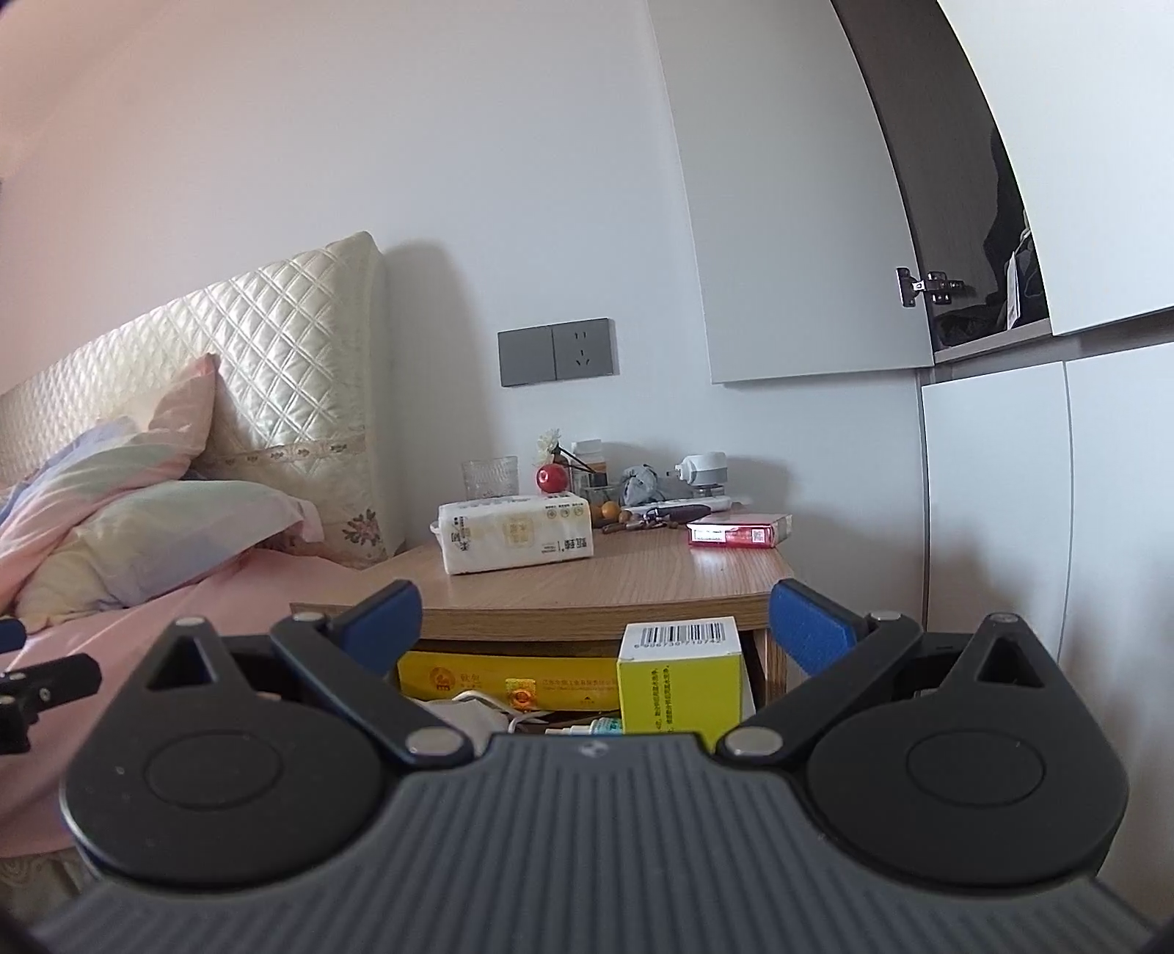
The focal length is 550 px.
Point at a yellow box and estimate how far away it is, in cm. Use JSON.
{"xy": [682, 674], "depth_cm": 21.3}
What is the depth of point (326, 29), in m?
0.858
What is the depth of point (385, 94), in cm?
84.6
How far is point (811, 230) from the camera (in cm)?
73.3
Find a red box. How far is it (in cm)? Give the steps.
Position in the image: (731, 528)
Edges: (687, 527), (789, 531)
Apparent size = √((789 − 687)² + (531 − 527)²) = 102 px
Physical size ≈ 9.6 cm
Distance = focal length × physical size ÷ apparent size = 550 × 9.6 ÷ 102 = 51.8 cm
